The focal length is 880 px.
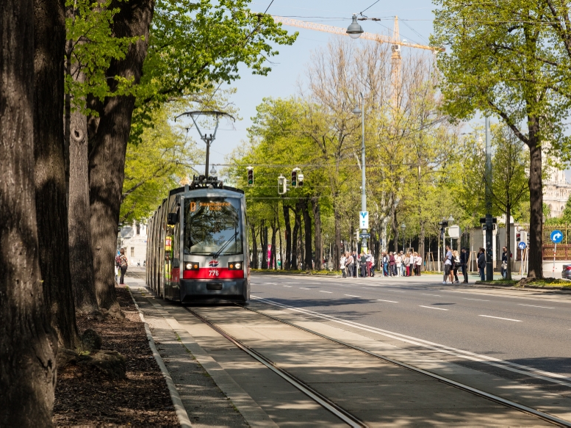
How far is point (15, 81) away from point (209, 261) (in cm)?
1878

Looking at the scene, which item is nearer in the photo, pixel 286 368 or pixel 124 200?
pixel 286 368

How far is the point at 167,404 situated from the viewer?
760 centimetres

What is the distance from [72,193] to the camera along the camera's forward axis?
16705mm

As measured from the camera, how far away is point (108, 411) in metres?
7.13

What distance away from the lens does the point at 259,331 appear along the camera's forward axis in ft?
54.7

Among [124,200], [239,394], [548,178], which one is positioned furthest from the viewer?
[124,200]

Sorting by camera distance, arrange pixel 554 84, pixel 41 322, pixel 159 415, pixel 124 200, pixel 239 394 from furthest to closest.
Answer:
pixel 124 200 → pixel 554 84 → pixel 239 394 → pixel 159 415 → pixel 41 322

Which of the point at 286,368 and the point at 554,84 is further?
the point at 554,84

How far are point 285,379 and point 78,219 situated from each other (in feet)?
25.9

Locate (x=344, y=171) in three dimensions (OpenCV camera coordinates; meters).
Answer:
(4.21, -3.06, 63.05)

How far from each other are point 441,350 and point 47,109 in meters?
6.94

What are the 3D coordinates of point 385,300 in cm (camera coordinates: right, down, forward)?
(301, 261, 2648)

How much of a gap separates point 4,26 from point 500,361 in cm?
826

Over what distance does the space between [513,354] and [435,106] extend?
47646 millimetres

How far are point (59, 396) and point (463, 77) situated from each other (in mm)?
29590

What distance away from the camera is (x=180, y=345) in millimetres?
13449

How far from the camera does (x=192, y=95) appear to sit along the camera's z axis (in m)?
30.4

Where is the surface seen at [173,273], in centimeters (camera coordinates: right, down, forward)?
(-313, 167, 2468)

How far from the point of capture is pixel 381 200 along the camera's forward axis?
6121 centimetres

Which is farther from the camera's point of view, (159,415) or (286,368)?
(286,368)

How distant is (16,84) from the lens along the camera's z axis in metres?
5.65

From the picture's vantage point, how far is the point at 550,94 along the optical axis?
33882 millimetres
